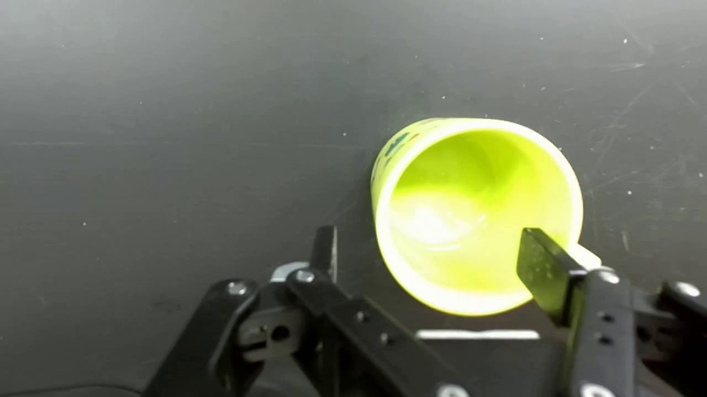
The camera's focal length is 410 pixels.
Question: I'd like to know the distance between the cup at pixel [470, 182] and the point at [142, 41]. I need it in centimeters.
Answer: 21.8 centimeters.

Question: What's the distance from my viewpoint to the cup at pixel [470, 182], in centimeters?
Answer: 25.8 centimeters.

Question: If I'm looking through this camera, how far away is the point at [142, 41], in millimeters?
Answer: 243 millimeters.

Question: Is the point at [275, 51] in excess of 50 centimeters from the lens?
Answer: No.

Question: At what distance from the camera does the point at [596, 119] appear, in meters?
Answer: 0.255 meters.

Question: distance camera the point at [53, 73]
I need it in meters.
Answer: 0.247 meters.

